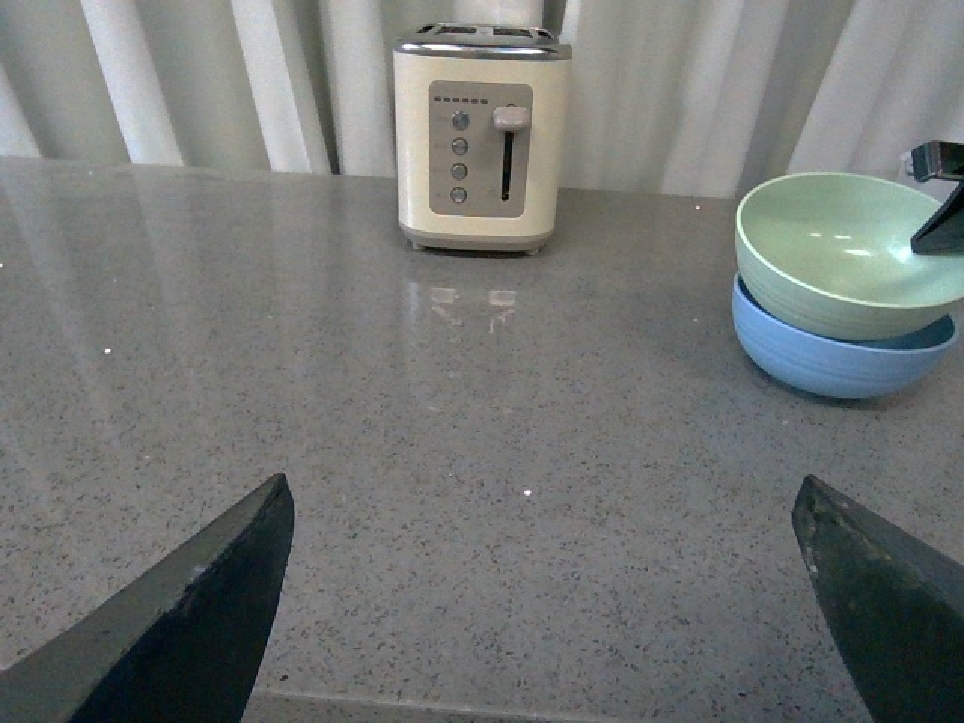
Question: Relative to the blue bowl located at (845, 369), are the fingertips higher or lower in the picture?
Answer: Lower

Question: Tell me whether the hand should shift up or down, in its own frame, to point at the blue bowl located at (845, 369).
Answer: Down

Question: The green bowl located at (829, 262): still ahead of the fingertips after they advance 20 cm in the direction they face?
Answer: Yes

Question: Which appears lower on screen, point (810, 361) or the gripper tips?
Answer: The gripper tips

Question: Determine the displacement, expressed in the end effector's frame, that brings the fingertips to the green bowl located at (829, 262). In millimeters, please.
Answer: Right 240 mm, down 77 mm, forward 329 mm

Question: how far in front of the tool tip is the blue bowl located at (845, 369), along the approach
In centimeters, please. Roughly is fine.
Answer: 23 cm

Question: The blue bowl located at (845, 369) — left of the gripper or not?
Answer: No

